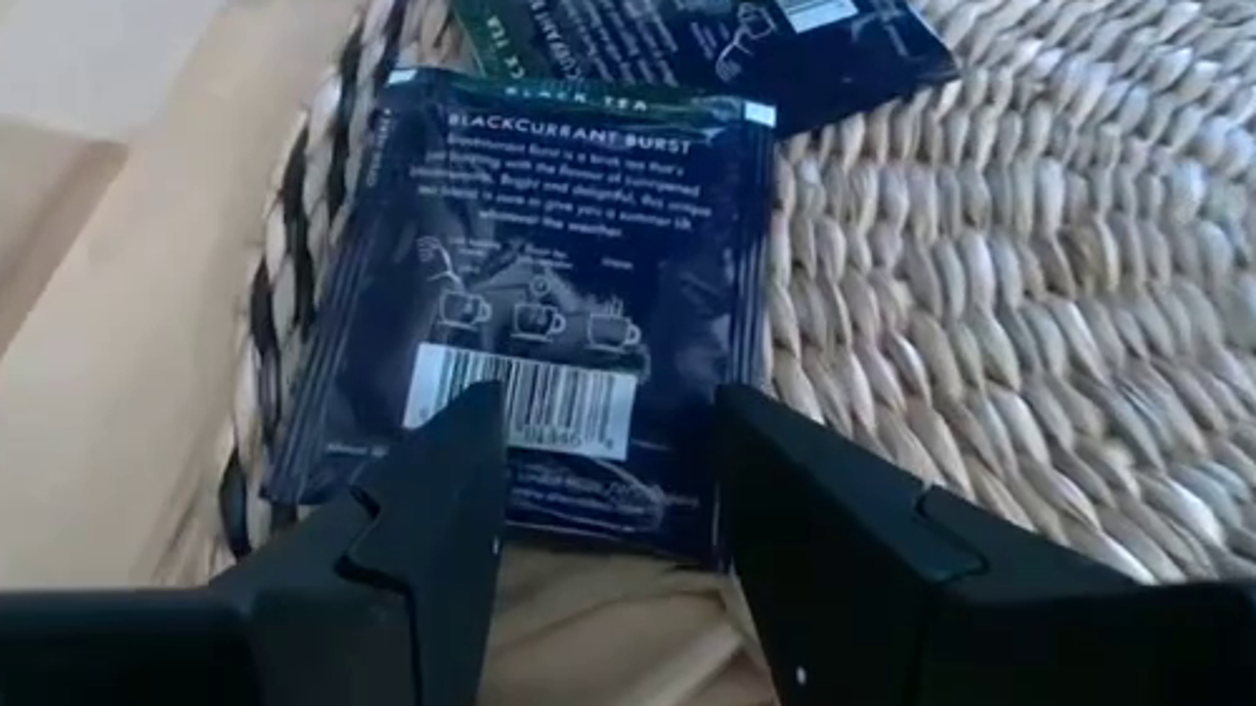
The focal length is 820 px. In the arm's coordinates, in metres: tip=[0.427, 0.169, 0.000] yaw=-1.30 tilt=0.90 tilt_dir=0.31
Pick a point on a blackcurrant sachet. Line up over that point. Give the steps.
Blackcurrant sachet: pixel (543, 249)
Going straight down, the gripper lands at: (623, 416)
Gap right in the picture ≈ -0.010 m
Gap up in the picture ≈ 0.024 m
Picture right, in the arm's axes = (cos(yaw), sin(yaw)) = (cos(-1.30), sin(-1.30)) = (0.267, -0.964)
Picture up, in the arm's axes = (-sin(yaw), cos(yaw)) = (0.964, 0.267)
Move = gap right × picture right + gap up × picture up = -0.010 × (0.267, -0.964) + 0.024 × (0.964, 0.267) = (0.020, 0.016) m
Goal = tip + move = (0.427, 0.169) + (0.020, 0.016) = (0.447, 0.185) m
Distance to move = √(0.020² + 0.016²) = 0.026 m
Already lined up (within 0.02 m)? 0.026 ≥ 0.02, so no
